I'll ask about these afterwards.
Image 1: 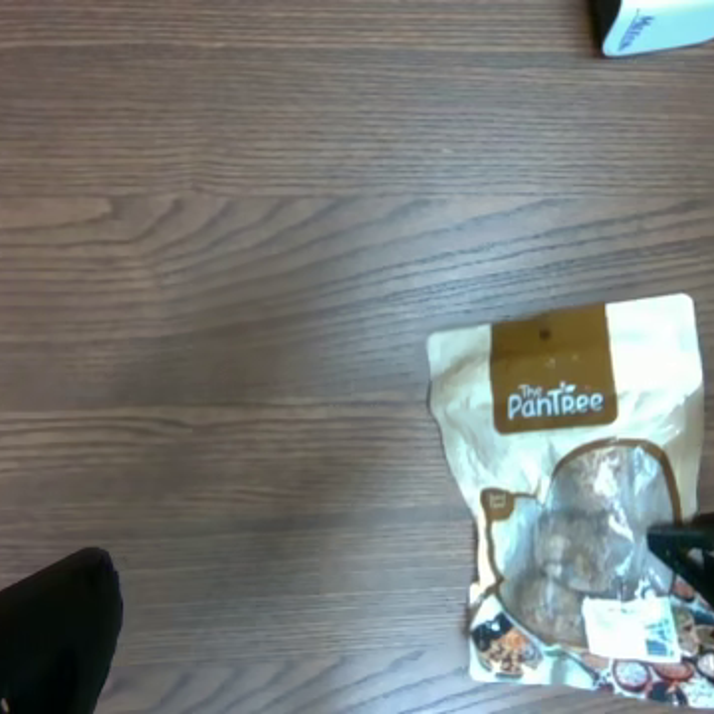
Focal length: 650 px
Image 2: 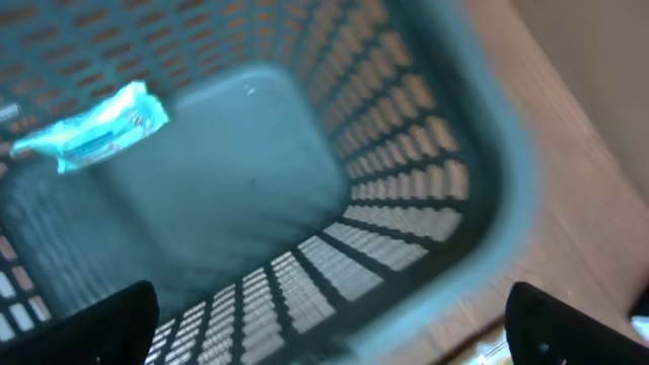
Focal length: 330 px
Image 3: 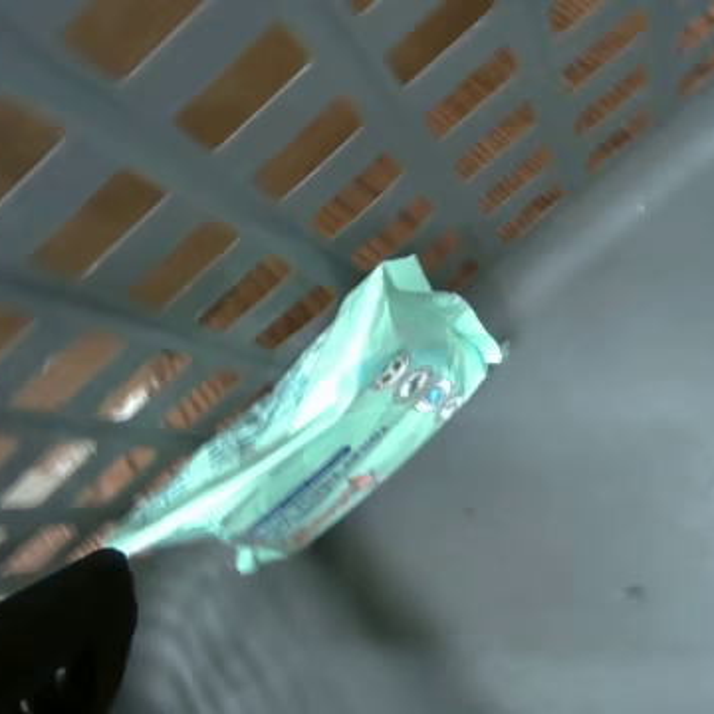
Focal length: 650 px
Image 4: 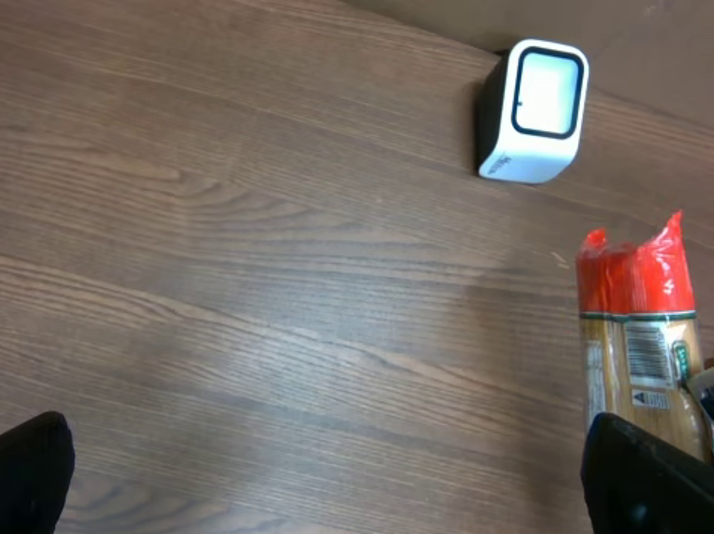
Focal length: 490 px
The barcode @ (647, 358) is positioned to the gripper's right.
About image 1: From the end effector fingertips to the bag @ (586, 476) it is 29.2 cm.
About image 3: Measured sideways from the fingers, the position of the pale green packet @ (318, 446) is 3.9 cm left.
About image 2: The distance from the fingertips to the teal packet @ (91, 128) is 33.9 cm.
